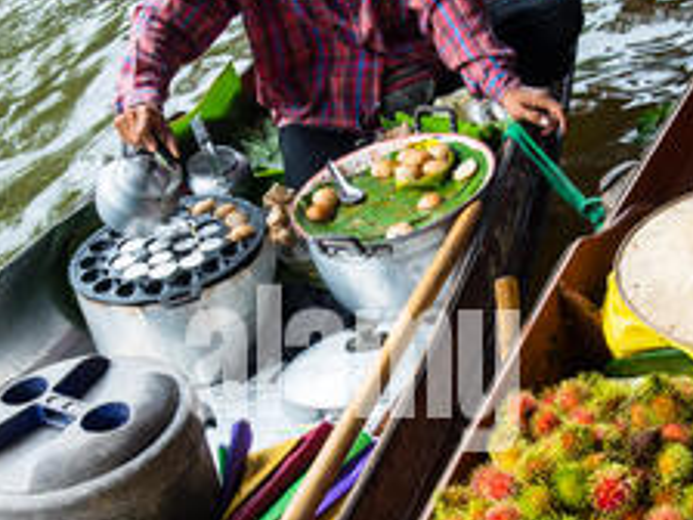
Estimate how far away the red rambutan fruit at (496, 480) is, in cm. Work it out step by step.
Opposite edges: (470, 483), (516, 483)
Physical size across the view ≈ 6.8 cm
Size in pixels = 516 - 470 = 46 px
Focal length ≈ 1100 px
Depth = focal length · physical size / size in pixels = 1100 · 6.8 / 46 = 162.6 cm
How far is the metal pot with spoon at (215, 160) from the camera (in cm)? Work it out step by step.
Opposite edges: (198, 114), (198, 195)
Physical size across the view ≈ 24.2 cm
Size in pixels = 195 - 114 = 81 px
Depth = focal length · physical size / size in pixels = 1100 · 24.2 / 81 = 328.6 cm
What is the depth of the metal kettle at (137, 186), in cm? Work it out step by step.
Opposite edges: (94, 190), (180, 190)
Physical size across the view ≈ 23.3 cm
Size in pixels = 180 - 94 = 86 px
Depth = focal length · physical size / size in pixels = 1100 · 23.3 / 86 = 298.0 cm
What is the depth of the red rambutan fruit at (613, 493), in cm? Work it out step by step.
Opposite edges: (612, 462), (612, 516)
Physical size across the view ≈ 7.6 cm
Size in pixels = 516 - 462 = 54 px
Depth = focal length · physical size / size in pixels = 1100 · 7.6 / 54 = 154.8 cm
